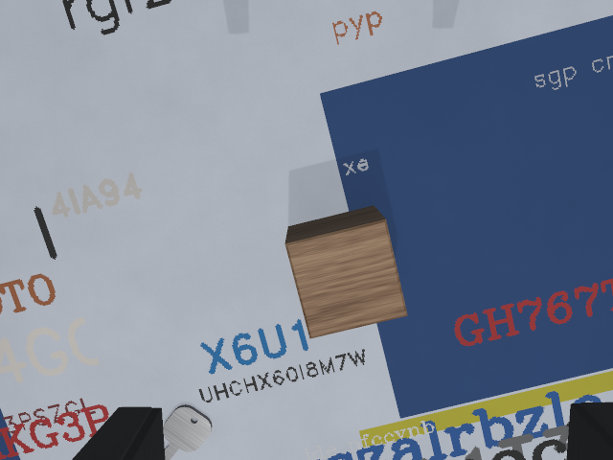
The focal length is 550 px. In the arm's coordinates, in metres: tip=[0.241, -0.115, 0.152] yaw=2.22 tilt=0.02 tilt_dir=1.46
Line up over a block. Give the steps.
Block: at (345, 271)
Going straight down, the gripper lands at: (333, 276)
Gap right in the picture ≈ 0.006 m
Gap up in the picture ≈ 0.002 m
Picture right, in the arm's axes = (cos(yaw), sin(yaw)) = (cos(2.22), sin(2.22)) = (-0.605, 0.797)
Picture up, in the arm's axes = (-sin(yaw), cos(yaw)) = (-0.797, -0.605)
Move = gap right × picture right + gap up × picture up = 0.006 × (-0.605, 0.797) + 0.002 × (-0.797, -0.605) = (-0.005, 0.004) m
New position = tip + move = (0.241, -0.115) + (-0.005, 0.004) = (0.236, -0.111) m
Distance to move = √((-0.005)² + 0.004²) = 0.006 m
Already lined up (within 0.02 m)? 0.006 < 0.02, so yes
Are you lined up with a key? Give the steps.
Key: at (186, 430)
Going straight down, the gripper lands at: (333, 276)
Gap right in the picture ≈ -0.083 m
Gap up in the picture ≈ -0.103 m
Picture right, in the arm's axes = (cos(yaw), sin(yaw)) = (cos(2.22), sin(2.22)) = (-0.605, 0.797)
Picture up, in the arm's axes = (-sin(yaw), cos(yaw)) = (-0.797, -0.605)
Move = gap right × picture right + gap up × picture up = -0.083 × (-0.605, 0.797) + (-0.103) × (-0.797, -0.605) = (0.132, -0.004) m
New position = tip + move = (0.241, -0.115) + (0.132, -0.004) = (0.373, -0.119) m
Distance to move = √(0.132² + (-0.004)²) = 0.132 m
Lined up (within 0.02 m)? 0.132 ≥ 0.02, so no
